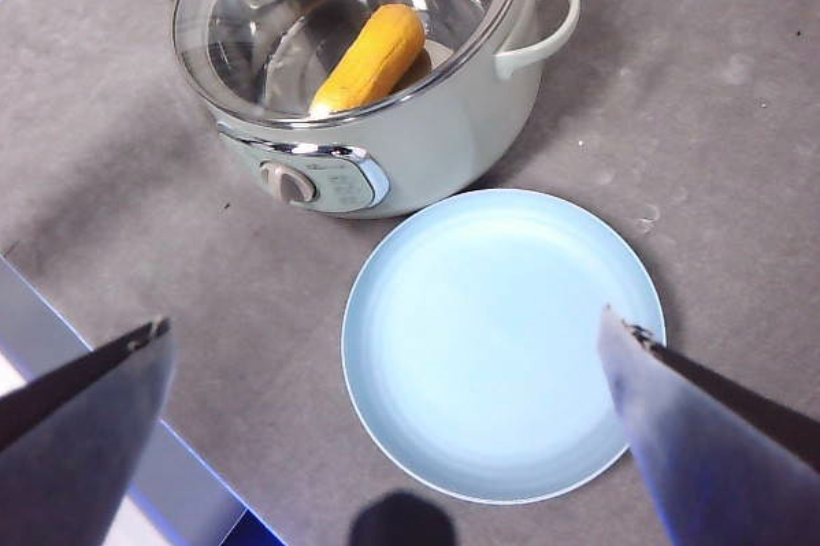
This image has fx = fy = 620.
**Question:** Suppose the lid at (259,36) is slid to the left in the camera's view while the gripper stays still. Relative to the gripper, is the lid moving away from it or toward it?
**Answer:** Away from it.

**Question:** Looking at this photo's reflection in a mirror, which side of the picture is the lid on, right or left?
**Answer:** Right.

